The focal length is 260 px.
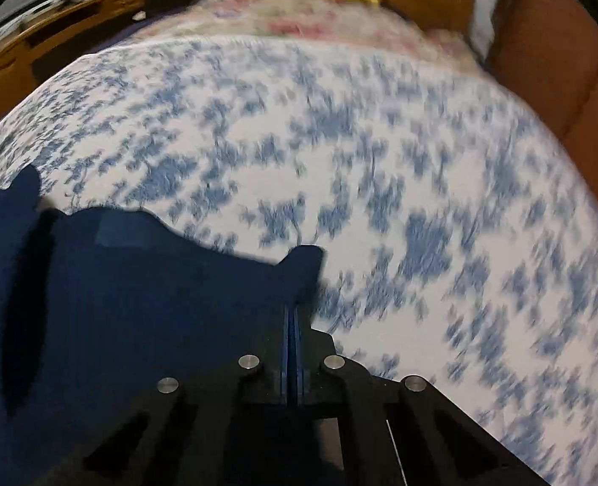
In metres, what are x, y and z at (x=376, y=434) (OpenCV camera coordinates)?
(0.017, 0.041, 0.045)

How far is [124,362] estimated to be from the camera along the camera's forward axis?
0.106 meters

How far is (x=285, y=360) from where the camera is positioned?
0.074 meters

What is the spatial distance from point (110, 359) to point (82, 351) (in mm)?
24

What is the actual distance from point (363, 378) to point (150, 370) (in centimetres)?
10.1

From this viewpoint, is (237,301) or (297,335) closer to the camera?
(297,335)

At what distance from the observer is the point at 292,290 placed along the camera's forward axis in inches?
5.08

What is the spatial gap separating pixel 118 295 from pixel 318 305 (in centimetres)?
11.1

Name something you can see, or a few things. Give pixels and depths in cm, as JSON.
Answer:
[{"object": "navy garment", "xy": [122, 286], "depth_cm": 12.7}]

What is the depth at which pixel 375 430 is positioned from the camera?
4.6 centimetres

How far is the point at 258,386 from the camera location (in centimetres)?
6.3

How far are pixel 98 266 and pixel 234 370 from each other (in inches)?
5.07

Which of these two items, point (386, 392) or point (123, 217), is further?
point (123, 217)

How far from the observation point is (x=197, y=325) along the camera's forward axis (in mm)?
120

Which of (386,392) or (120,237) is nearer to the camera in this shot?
(386,392)

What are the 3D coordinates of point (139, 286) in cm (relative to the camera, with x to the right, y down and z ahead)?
(-8.8, 2.5, 12.8)

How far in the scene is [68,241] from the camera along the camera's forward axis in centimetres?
13.8

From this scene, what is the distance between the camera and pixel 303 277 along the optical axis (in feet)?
0.437
